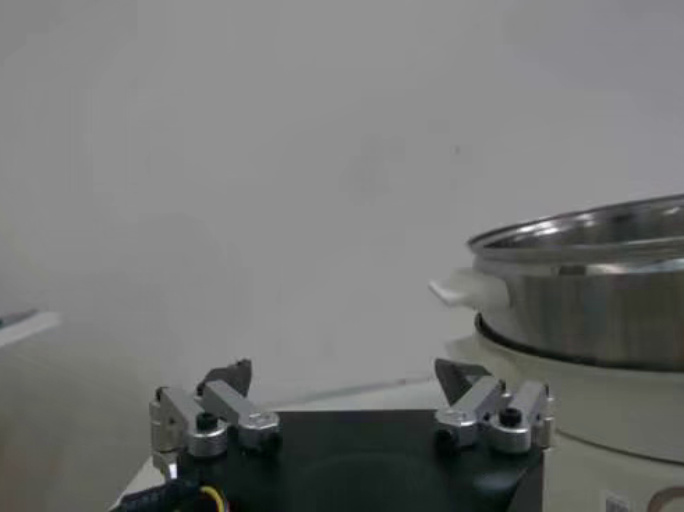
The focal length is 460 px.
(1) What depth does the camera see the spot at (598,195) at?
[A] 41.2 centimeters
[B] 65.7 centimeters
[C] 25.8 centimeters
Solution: [B] 65.7 centimeters
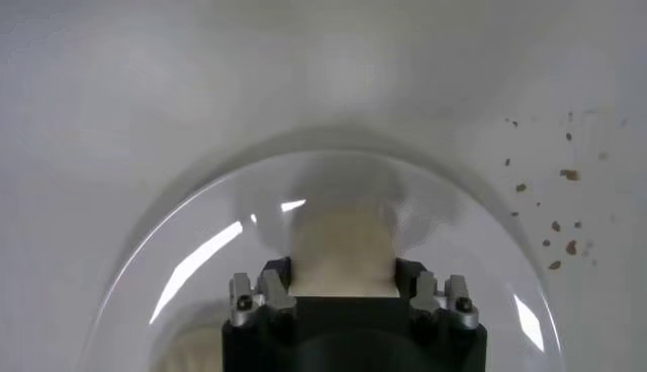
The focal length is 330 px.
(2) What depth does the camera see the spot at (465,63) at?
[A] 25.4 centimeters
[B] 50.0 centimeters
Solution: [A] 25.4 centimeters
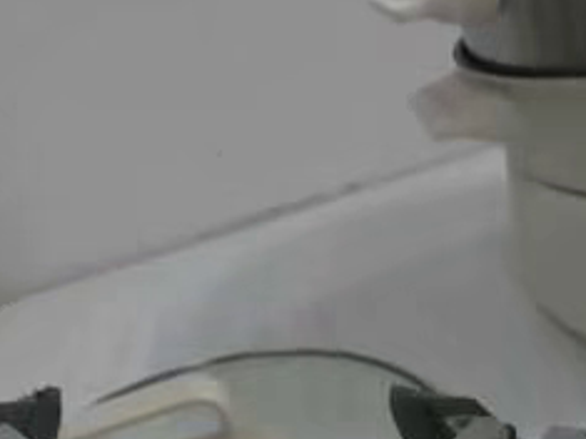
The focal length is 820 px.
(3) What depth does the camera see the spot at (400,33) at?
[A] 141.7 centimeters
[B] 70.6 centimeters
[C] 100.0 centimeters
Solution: [B] 70.6 centimeters
